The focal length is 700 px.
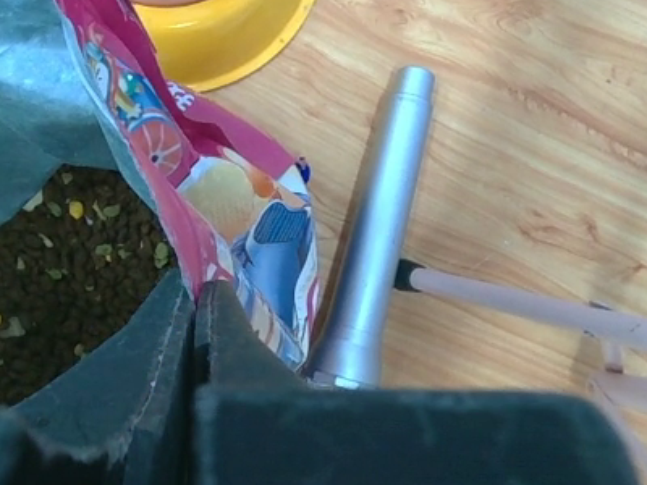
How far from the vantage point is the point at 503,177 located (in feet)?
1.57

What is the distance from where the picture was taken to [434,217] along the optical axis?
1.531 ft

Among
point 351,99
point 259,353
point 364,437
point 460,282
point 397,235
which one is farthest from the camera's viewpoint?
point 351,99

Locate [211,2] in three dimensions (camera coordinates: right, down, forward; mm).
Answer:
(-69, -147, 411)

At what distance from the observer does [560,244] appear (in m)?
0.48

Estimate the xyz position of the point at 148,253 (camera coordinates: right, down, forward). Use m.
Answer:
(-0.090, 0.005, 0.345)

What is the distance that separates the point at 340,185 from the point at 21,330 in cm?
22.0

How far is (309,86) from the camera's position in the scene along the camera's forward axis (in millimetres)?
461

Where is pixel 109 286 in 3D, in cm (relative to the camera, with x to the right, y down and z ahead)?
(-10.9, 2.3, 34.3)

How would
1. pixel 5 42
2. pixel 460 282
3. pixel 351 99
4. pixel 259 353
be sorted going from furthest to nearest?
pixel 351 99
pixel 460 282
pixel 5 42
pixel 259 353

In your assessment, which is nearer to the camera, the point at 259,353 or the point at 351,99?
the point at 259,353

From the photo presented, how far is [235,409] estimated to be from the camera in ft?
0.11

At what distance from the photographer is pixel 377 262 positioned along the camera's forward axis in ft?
1.39

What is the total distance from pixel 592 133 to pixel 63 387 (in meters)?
0.47

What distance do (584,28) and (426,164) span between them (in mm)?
150

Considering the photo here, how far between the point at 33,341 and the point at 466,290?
0.23 meters

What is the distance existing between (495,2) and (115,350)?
1.490ft

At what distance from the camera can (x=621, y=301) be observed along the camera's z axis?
48.2 cm

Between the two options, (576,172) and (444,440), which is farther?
(576,172)

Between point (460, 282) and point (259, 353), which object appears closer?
point (259, 353)

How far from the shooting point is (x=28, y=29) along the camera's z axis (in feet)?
0.60

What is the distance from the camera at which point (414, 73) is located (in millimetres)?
449

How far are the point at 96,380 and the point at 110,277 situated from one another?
0.877 feet
